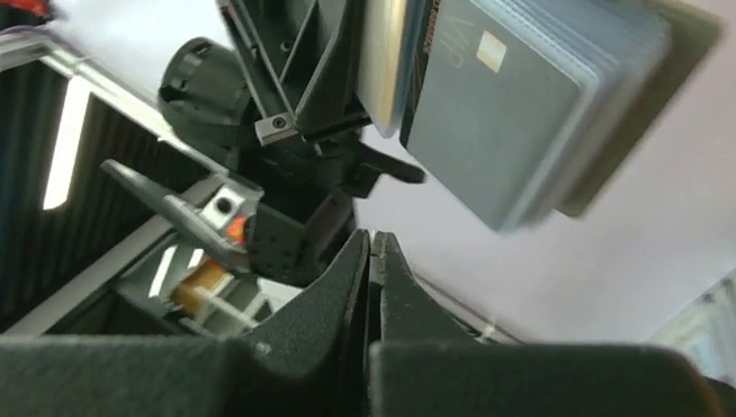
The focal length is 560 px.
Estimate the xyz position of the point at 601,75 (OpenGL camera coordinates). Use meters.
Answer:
(0.056, 0.032, -0.131)

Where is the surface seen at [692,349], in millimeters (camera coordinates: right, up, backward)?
(370, -161, -630)

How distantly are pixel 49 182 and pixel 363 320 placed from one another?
3.763m

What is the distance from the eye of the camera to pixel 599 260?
687 mm

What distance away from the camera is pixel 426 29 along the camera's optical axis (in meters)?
0.168

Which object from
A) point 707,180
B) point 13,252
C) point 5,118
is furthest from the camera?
point 13,252

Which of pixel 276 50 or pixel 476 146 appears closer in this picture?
pixel 476 146

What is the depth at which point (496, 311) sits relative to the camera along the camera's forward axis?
0.779 m

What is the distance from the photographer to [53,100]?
3027 mm

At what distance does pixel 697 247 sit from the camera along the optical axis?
63.5 centimetres

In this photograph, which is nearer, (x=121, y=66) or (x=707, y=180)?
(x=707, y=180)

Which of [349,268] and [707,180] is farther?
[707,180]

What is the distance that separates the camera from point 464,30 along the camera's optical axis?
15.5 cm

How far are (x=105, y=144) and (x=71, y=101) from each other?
2.076 ft

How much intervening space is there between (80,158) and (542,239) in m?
3.463

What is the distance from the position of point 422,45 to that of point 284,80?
0.278ft

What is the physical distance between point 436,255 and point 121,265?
4165 millimetres

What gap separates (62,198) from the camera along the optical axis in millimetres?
3558

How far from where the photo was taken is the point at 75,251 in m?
4.075

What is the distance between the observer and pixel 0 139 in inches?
112.67

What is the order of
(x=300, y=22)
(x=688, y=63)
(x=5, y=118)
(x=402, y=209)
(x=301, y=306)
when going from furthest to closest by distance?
(x=5, y=118) → (x=402, y=209) → (x=300, y=22) → (x=688, y=63) → (x=301, y=306)

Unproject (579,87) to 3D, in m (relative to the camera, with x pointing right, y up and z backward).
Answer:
(0.052, 0.030, -0.134)

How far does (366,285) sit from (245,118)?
24.8 cm
